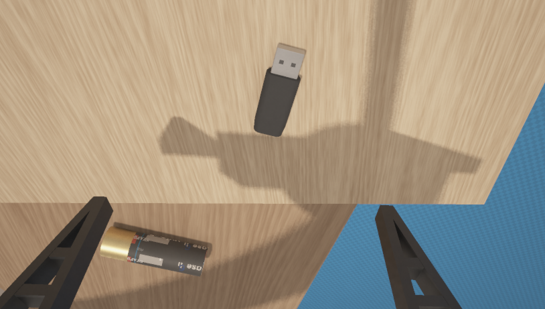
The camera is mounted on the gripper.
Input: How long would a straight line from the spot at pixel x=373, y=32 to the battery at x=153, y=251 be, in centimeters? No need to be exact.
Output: 19 cm
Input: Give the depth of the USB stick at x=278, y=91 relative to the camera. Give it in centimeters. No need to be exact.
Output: 15 cm
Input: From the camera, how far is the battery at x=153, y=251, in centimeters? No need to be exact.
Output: 23 cm
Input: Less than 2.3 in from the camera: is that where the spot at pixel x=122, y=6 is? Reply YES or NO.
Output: NO
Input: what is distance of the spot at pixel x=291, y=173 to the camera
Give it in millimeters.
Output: 194 mm
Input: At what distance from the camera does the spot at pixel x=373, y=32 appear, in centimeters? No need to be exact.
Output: 14 cm
